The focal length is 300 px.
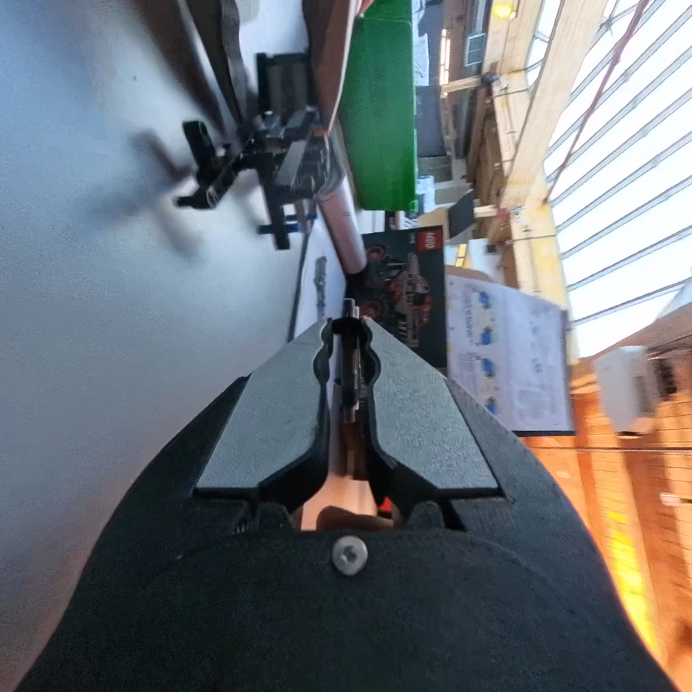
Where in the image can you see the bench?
[87,301]

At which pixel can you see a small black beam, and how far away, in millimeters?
[349,363], 138 millimeters

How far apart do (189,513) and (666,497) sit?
4.547 m

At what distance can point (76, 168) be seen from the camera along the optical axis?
3.82 inches

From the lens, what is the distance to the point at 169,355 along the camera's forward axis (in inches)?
5.14

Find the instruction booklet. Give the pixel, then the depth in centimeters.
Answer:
(319, 286), 31.9 centimeters

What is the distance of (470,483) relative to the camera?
0.212 feet

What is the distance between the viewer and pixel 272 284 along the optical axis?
0.224 meters

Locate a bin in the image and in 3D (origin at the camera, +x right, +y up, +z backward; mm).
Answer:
(380, 108), at (47, 316, -403)

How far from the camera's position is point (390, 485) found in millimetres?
70

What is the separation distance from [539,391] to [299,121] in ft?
2.114

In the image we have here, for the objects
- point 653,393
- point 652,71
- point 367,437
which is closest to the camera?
point 367,437

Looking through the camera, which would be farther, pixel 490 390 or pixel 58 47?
pixel 490 390

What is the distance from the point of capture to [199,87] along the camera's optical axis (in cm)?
15.4

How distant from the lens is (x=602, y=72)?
4852mm

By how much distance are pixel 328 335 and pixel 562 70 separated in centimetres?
678.8

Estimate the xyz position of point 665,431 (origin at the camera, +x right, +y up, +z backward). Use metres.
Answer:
(3.493, -0.941, -3.225)

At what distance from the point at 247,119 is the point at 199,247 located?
0.297 feet

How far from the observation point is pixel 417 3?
3714 millimetres

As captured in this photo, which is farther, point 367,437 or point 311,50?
point 311,50

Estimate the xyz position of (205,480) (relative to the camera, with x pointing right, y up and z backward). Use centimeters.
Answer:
(-3.0, -2.9, -6.5)
